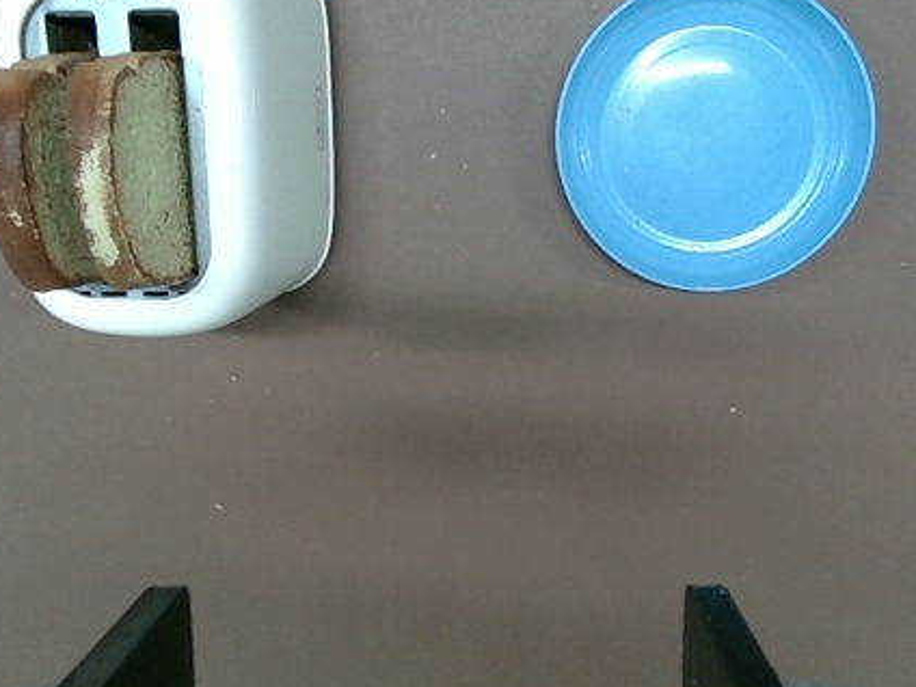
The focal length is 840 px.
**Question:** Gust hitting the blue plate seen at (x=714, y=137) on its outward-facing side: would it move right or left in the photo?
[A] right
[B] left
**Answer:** [B] left

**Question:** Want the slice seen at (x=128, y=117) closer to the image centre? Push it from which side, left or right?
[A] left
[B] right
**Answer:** [A] left

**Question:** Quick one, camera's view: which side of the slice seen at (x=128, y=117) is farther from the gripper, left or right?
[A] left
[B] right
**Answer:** [A] left

